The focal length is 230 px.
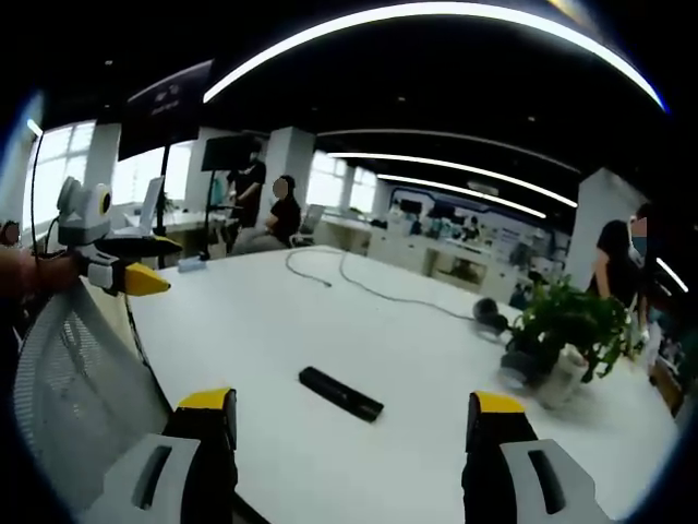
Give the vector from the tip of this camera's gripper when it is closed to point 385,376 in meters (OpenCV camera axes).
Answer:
(0.057, 0.120, 0.280)

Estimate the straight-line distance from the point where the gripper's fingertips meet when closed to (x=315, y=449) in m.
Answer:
0.201

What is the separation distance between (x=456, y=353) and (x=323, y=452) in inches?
16.06

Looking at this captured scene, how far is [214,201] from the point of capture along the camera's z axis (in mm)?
1627

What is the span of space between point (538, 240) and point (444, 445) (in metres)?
6.186

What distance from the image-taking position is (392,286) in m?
0.919

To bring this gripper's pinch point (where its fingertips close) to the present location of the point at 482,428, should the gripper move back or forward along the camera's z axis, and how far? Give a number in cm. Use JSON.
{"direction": "back", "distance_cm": 6.0}

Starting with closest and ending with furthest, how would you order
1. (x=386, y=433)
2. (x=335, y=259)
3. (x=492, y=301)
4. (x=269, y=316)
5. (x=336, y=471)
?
(x=336, y=471) → (x=386, y=433) → (x=269, y=316) → (x=492, y=301) → (x=335, y=259)

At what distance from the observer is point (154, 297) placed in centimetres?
47.7

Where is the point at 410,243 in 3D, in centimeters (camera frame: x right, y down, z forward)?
(75.1, -48.0, 274.1)

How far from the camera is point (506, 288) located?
219.9 cm

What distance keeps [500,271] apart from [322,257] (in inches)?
83.78

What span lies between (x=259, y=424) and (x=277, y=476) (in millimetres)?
85

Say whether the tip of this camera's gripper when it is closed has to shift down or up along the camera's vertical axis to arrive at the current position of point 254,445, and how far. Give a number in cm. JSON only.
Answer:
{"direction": "down", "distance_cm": 15.1}

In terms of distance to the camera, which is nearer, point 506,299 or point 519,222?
point 506,299

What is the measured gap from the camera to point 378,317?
644mm

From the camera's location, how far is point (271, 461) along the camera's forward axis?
206 mm

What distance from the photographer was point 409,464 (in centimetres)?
22.8

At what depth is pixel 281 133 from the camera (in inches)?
135.37

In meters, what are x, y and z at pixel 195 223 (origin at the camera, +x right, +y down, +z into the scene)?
(-1.450, -0.566, 1.780)

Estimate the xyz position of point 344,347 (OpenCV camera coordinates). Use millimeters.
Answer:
(-11, 136, 475)

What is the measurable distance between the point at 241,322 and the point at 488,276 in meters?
2.605

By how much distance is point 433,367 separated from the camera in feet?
1.469

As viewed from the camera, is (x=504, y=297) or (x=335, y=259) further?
(x=504, y=297)

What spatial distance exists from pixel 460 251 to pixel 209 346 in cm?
286.3

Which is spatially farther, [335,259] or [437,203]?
[437,203]

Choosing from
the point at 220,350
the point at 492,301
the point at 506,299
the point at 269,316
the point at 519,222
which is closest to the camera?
the point at 220,350
